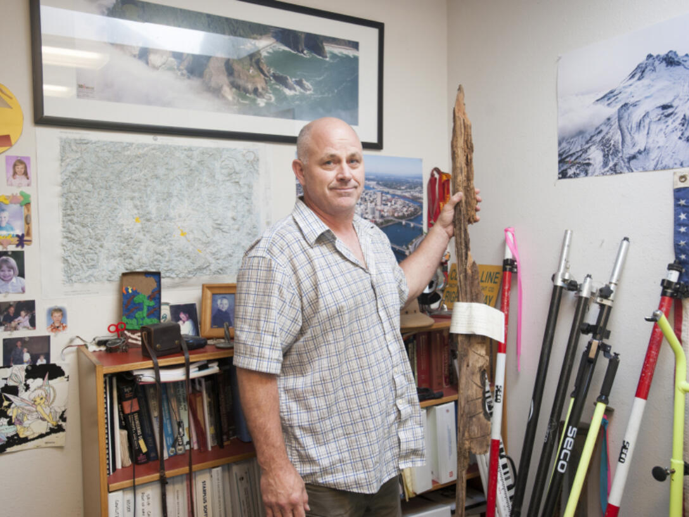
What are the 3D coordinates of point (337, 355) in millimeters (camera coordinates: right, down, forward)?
(-17, 249, 1302)

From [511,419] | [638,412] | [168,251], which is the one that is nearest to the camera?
[638,412]

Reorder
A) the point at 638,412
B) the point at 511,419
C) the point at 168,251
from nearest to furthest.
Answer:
the point at 638,412 < the point at 168,251 < the point at 511,419

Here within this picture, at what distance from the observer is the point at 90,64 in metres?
1.61

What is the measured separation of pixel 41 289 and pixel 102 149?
0.49 metres

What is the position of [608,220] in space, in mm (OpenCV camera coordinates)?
(889, -127, 1716)

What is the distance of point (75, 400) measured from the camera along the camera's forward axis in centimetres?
162

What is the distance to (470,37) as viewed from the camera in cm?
227

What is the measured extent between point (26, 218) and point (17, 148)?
0.71 ft

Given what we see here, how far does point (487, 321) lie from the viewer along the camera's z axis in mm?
1499

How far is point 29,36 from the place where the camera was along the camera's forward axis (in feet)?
5.09

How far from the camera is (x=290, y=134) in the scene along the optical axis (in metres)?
1.96

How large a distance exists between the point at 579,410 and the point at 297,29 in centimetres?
170

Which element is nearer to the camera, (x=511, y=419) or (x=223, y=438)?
(x=223, y=438)

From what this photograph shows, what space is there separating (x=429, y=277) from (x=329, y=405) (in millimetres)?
584

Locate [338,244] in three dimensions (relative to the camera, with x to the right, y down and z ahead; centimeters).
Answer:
(-2, -4, 136)

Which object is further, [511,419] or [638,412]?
[511,419]

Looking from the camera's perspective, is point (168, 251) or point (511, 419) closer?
point (168, 251)

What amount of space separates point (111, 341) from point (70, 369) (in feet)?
0.63

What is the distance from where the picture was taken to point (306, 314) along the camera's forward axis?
4.21 feet

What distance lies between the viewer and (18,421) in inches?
60.8

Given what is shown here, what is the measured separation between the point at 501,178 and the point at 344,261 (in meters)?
1.06

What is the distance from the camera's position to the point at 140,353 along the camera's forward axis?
154 cm
